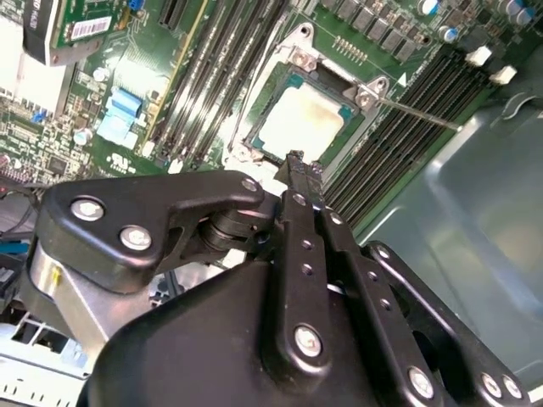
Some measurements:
### Guess how far the cpu seen at (301, 119) is from the lens. No need to be exact.
21 centimeters.

### Distance between the spot at pixel (341, 180) and the spot at pixel (134, 232) please
No need to be exact.
18 centimeters.

### I'd like the distance from the camera to the thin locking lever rod seen at (419, 114). No need to be exact.
21 centimeters.

